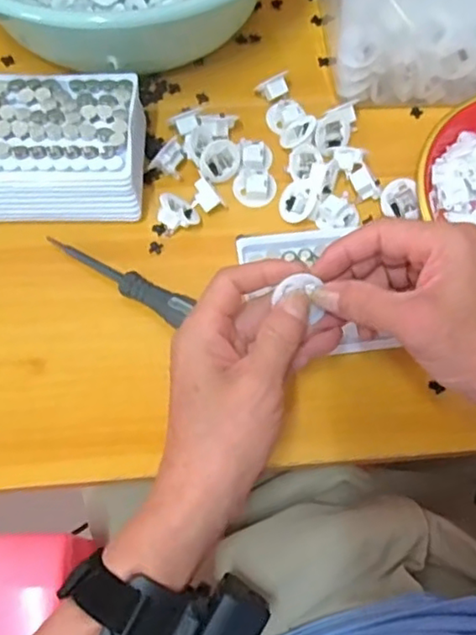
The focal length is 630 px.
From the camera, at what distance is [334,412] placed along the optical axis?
406 mm

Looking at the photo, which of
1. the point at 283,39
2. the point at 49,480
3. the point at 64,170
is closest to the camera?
the point at 49,480

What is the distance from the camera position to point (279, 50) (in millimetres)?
532

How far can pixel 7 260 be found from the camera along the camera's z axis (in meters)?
0.44

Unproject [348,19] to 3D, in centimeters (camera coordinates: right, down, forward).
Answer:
(7.8, -21.0, 43.6)

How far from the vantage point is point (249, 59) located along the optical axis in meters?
0.53

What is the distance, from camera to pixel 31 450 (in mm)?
391

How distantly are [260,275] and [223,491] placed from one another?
0.385 feet

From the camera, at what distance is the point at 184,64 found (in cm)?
51.2

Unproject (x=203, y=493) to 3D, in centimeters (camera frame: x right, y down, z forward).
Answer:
(-1.7, 8.5, 30.6)

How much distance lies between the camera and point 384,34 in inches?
17.93

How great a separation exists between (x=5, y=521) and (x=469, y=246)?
0.82m

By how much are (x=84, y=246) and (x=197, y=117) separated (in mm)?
133

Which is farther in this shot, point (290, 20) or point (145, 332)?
point (290, 20)

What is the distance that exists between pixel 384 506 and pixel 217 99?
1.094 feet

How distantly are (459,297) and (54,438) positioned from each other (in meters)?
0.26

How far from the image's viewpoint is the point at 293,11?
547 mm

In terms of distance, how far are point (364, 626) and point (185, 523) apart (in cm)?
12.4

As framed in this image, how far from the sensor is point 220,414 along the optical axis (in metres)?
0.31

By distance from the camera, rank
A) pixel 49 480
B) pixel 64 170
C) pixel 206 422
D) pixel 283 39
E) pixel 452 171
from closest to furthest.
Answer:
1. pixel 206 422
2. pixel 49 480
3. pixel 64 170
4. pixel 452 171
5. pixel 283 39

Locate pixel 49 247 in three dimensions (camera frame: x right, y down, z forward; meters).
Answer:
(-0.133, -0.050, 0.444)

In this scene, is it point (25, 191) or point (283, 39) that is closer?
point (25, 191)

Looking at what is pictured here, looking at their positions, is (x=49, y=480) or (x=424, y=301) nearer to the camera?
(x=424, y=301)
